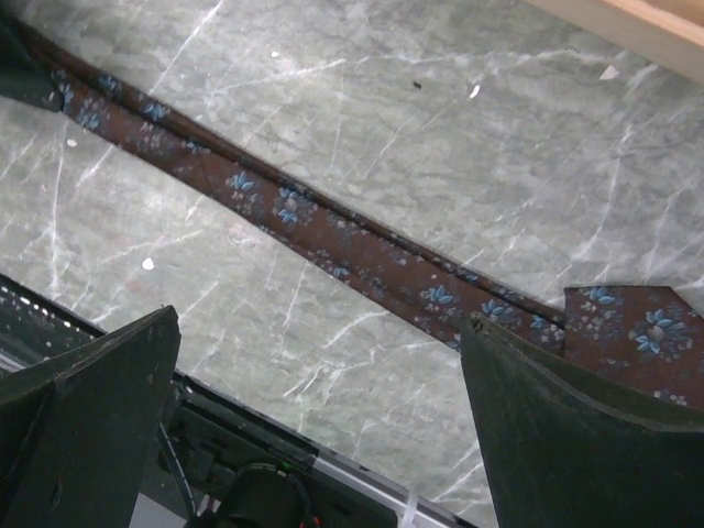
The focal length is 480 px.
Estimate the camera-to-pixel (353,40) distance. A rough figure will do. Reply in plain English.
30cm.
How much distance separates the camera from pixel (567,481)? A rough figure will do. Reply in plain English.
Estimated at 8cm.
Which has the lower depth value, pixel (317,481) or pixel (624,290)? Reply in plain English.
It looks like pixel (624,290) is nearer.
